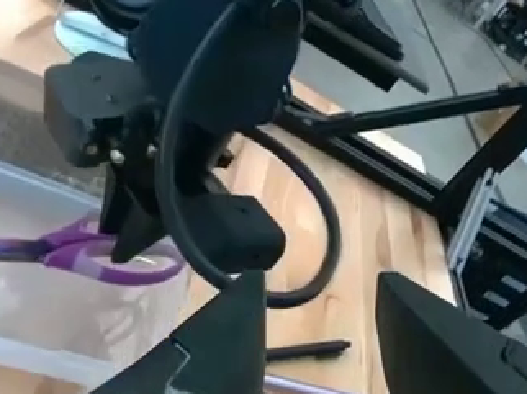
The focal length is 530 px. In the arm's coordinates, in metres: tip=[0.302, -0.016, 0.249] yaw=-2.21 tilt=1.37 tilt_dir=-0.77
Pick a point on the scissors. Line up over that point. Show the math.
Scissors: pixel (76, 247)
Where the gripper would land: below the picture
Error right in the picture ≈ -0.048 m
Error up in the picture ≈ 0.171 m
Picture right, in the arm's axes = (cos(yaw), sin(yaw)) = (cos(-2.21), sin(-2.21)) = (-0.597, -0.803)
Picture up, in the arm's axes = (-sin(yaw), cos(yaw)) = (0.803, -0.597)
Move = error right × picture right + error up × picture up = -0.048 × (-0.597, -0.803) + 0.171 × (0.803, -0.597) = (0.166, -0.064) m
New position = tip + move = (0.302, -0.016) + (0.166, -0.064) = (0.468, -0.080) m
Distance to move = √(0.166² + (-0.064)²) = 0.178 m
Lined up before moving (within 0.02 m)? 0.178 ≥ 0.02, so no
